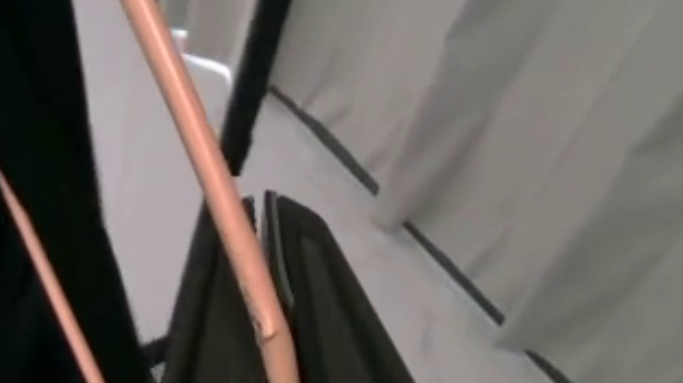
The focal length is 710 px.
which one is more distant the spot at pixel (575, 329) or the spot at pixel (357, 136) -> spot at pixel (357, 136)
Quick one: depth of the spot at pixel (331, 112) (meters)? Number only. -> 1.87
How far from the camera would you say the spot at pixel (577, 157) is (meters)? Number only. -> 1.42
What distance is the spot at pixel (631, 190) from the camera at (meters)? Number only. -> 1.36
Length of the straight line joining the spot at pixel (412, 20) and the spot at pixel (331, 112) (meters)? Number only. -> 0.35
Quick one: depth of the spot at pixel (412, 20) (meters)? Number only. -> 1.61
